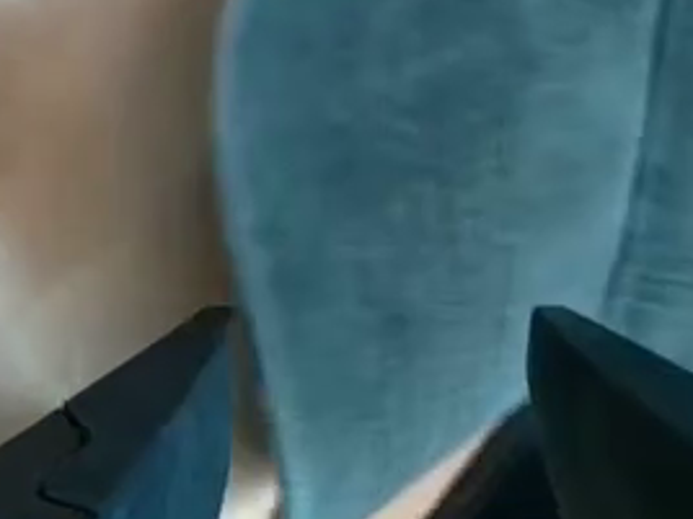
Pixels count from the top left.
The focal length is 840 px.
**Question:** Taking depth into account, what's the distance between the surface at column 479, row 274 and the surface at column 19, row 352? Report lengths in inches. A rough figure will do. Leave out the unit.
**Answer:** 3

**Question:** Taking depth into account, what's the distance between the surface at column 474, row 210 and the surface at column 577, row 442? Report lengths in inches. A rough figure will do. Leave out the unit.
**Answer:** 3

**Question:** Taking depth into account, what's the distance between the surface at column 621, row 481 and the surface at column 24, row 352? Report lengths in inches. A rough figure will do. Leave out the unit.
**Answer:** 4

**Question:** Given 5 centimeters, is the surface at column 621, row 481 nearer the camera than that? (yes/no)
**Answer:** No.

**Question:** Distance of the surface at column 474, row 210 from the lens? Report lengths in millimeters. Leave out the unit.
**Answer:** 166

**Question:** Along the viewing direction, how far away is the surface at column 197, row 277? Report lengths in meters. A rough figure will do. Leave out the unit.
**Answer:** 0.15

